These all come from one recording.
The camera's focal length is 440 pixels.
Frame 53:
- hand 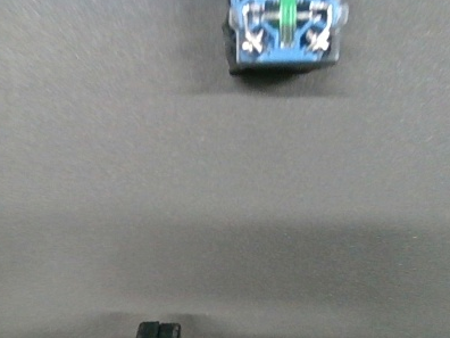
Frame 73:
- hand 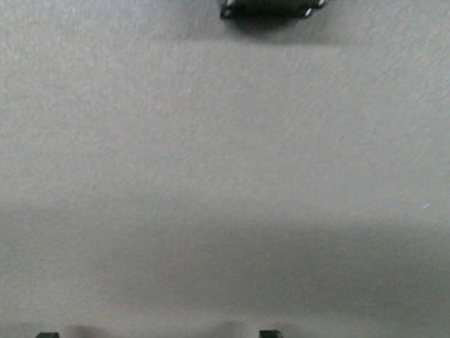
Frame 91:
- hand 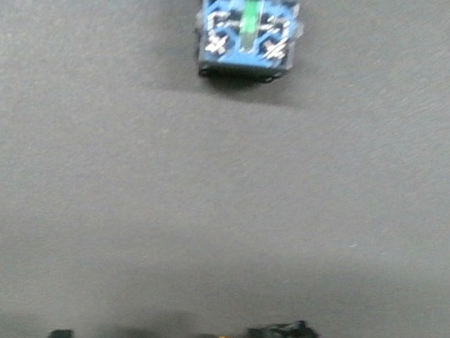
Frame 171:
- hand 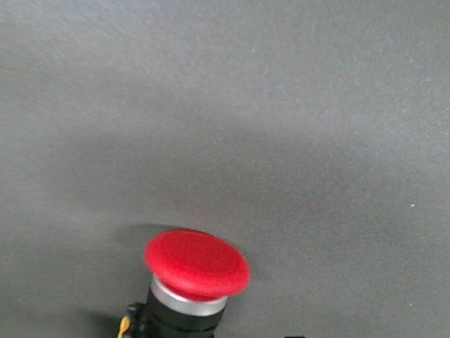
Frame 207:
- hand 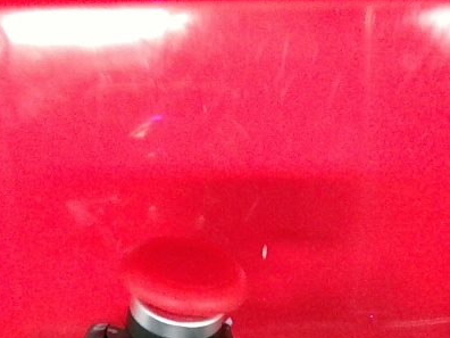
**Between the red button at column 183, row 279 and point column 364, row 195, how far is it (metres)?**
0.091

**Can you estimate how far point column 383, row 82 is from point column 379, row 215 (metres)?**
0.054

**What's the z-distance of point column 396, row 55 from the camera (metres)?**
0.178

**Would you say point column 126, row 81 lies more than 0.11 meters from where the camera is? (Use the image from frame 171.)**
yes

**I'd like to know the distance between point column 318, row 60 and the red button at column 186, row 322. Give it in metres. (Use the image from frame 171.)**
0.107

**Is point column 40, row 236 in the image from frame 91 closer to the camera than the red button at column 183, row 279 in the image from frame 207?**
no

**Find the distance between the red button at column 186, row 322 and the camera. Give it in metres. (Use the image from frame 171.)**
0.155

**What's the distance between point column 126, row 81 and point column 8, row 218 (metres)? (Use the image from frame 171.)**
0.073

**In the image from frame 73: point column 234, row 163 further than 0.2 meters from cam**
no

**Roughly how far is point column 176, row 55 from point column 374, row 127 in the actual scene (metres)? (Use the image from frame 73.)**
0.074

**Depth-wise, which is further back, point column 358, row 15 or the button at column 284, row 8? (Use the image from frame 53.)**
point column 358, row 15

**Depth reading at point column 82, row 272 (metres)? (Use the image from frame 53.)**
0.171

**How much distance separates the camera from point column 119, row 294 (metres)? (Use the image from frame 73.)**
0.159

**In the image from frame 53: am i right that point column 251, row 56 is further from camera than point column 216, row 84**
no

